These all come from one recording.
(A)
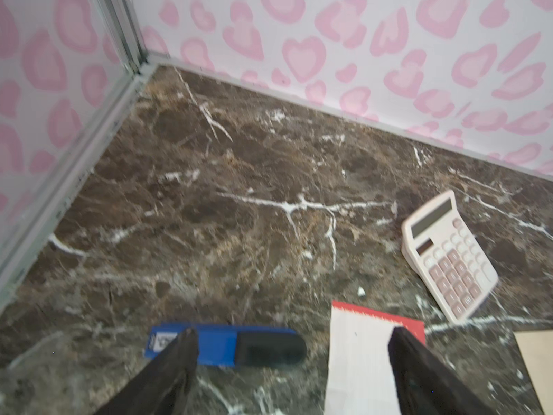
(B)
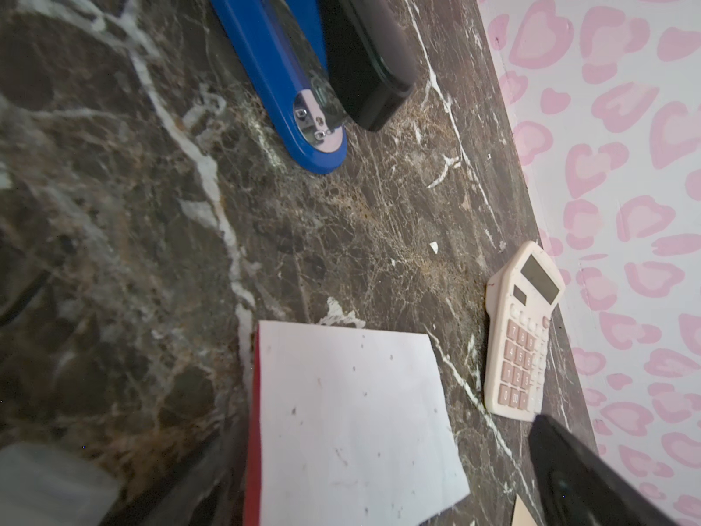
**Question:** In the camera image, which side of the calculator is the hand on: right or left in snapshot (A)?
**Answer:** left

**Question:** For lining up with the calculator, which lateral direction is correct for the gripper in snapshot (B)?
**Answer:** right

